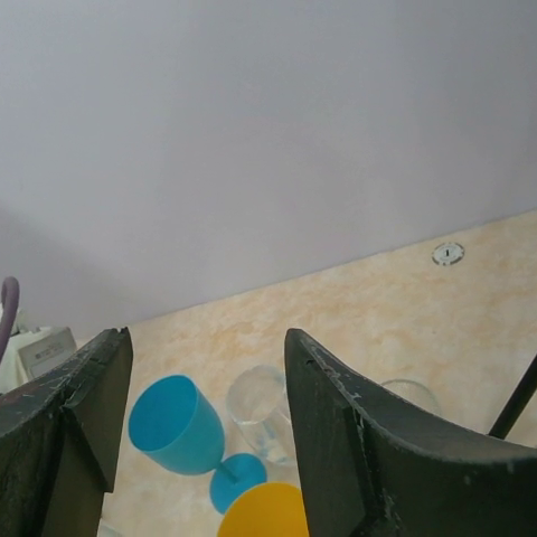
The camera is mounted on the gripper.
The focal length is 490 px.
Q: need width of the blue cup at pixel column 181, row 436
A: That'd be about 7.9 cm.
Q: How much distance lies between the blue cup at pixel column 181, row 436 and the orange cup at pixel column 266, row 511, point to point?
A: It's about 10.7 cm.
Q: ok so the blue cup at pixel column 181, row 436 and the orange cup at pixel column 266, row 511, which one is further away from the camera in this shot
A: The blue cup, by depth.
